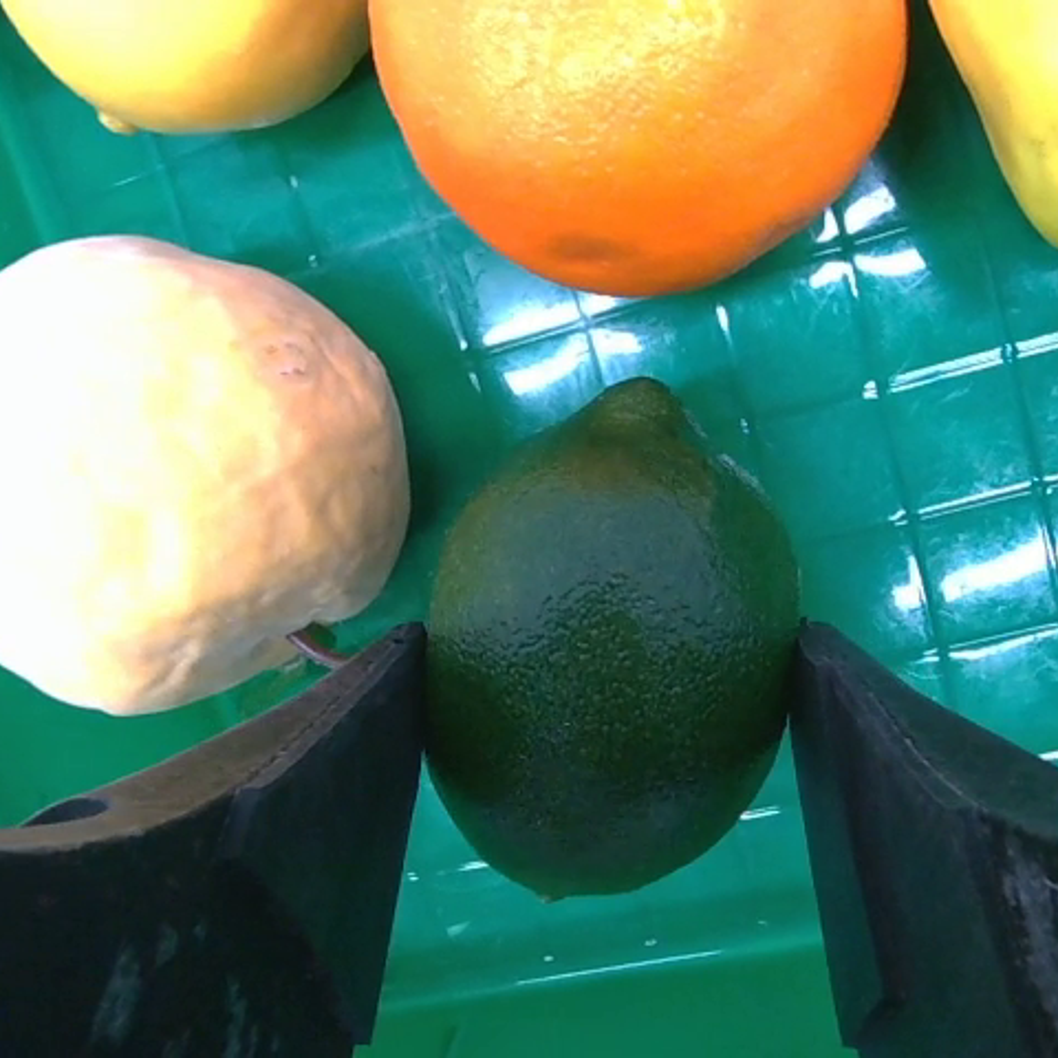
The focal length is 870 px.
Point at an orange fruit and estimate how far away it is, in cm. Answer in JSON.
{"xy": [629, 144], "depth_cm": 10.5}
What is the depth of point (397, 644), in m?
0.126
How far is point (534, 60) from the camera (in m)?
0.101
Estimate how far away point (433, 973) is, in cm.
20.9
